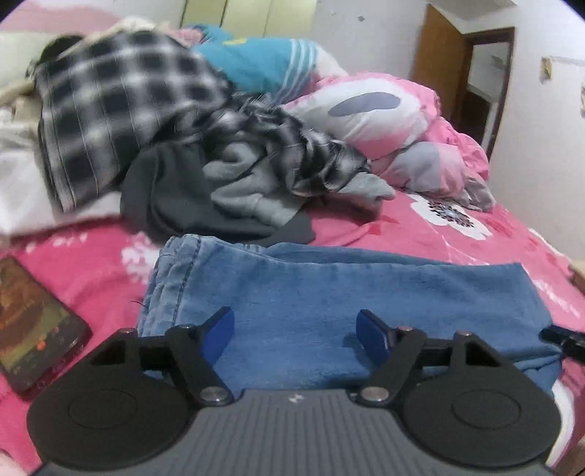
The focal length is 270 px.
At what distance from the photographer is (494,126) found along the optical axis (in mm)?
1696

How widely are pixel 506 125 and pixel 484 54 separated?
1273mm

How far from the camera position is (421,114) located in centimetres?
61.2

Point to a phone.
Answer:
(33,322)

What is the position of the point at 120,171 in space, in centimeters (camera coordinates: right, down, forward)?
(-19.2, -8.6, 24.6)

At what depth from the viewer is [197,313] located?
14.4 cm

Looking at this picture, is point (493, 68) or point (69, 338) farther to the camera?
point (493, 68)

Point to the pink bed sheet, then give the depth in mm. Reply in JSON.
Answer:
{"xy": [420, 230], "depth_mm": 433}

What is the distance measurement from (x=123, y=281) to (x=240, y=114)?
28.4cm

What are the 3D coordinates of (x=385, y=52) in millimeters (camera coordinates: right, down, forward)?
(939, -2019, 2135)

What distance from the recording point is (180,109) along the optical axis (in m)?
0.28

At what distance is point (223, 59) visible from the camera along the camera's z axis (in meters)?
0.45

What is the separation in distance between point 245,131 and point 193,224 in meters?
0.18

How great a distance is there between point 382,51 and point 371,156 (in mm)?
2498

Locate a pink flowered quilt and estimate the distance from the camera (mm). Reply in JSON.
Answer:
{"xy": [395, 121], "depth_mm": 555}

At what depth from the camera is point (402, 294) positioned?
176mm

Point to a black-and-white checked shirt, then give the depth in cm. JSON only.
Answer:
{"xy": [121, 106], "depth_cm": 22.5}

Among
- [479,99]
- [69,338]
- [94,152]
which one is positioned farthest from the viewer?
[479,99]

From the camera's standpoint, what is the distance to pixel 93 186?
8.53 inches

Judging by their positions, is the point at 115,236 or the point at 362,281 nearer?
the point at 362,281

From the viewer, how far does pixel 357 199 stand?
1.254 ft
